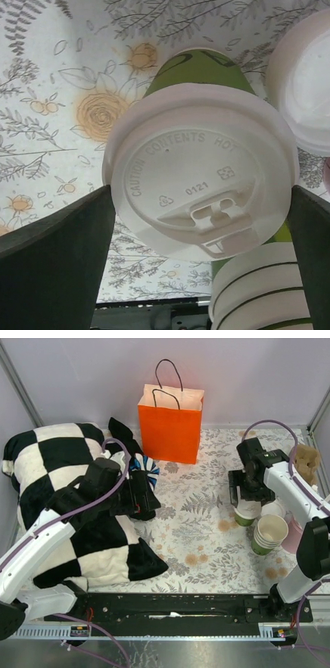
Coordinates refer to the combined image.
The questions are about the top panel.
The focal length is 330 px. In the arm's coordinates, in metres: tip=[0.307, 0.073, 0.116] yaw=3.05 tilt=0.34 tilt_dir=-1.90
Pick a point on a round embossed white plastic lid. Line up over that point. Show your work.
Round embossed white plastic lid: at (180, 163)
Where the gripper would land: (200, 192)
Offset right in the picture ≈ -0.008 m
Offset up in the picture ≈ 0.022 m
Picture right, in the arm's axes = (cos(yaw), sin(yaw)) = (cos(3.05), sin(3.05)) = (-0.996, 0.091)
Picture up, in the arm's axes = (-sin(yaw), cos(yaw)) = (-0.091, -0.996)
Move = offset right × picture right + offset up × picture up = -0.008 × (-0.996, 0.091) + 0.022 × (-0.091, -0.996) = (0.006, -0.023) m
Target = tip + move = (0.307, 0.073) + (0.006, -0.023) = (0.313, 0.050) m
Distance to move = √(0.006² + (-0.023)²) = 0.024 m
Already lined up (within 0.02 m)? 0.024 ≥ 0.02, so no
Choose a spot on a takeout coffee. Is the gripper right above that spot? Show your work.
Takeout coffee: at (201, 73)
Where the gripper would land: (200, 192)
Offset right in the picture ≈ 0.004 m
Offset up in the picture ≈ 0.043 m
Picture right, in the arm's axes = (cos(yaw), sin(yaw)) = (cos(3.05), sin(3.05)) = (-0.996, 0.091)
Picture up, in the arm's axes = (-sin(yaw), cos(yaw)) = (-0.091, -0.996)
Move = offset right × picture right + offset up × picture up = 0.004 × (-0.996, 0.091) + 0.043 × (-0.091, -0.996) = (-0.008, -0.042) m
Target = tip + move = (0.307, 0.073) + (-0.008, -0.042) = (0.299, 0.031) m
Distance to move = √((-0.008)² + (-0.042)²) = 0.043 m
Lined up (within 0.02 m)? 0.043 ≥ 0.02, so no
